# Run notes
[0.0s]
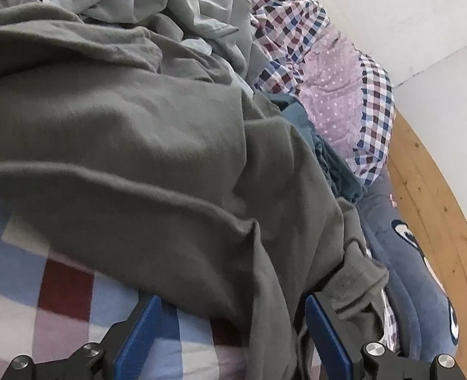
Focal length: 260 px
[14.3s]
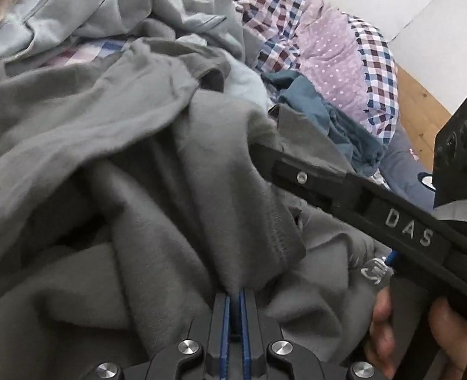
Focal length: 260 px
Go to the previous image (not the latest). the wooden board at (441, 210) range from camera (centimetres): 83.9
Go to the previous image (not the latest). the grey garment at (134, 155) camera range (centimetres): 11.6
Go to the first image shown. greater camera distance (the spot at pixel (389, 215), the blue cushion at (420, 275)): spot at pixel (389, 215)
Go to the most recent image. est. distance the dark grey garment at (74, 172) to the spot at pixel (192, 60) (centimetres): 21.2
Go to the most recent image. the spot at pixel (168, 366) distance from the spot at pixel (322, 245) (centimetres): 12.2
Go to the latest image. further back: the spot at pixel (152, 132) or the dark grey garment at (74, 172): spot at pixel (152, 132)
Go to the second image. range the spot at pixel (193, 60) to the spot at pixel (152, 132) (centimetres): 18.0
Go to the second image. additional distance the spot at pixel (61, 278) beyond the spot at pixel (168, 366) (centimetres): 2.1
